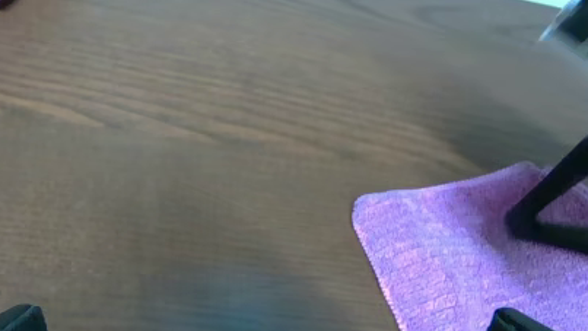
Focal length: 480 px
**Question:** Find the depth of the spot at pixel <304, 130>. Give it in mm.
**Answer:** 351 mm

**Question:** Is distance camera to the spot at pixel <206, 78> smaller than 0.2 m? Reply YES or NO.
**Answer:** NO

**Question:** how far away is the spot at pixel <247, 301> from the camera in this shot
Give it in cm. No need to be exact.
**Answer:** 25 cm

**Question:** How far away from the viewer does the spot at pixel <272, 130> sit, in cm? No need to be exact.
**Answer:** 34 cm

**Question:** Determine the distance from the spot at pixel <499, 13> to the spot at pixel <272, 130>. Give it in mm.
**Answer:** 405 mm

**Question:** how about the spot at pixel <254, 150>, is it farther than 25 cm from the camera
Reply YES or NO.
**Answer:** YES

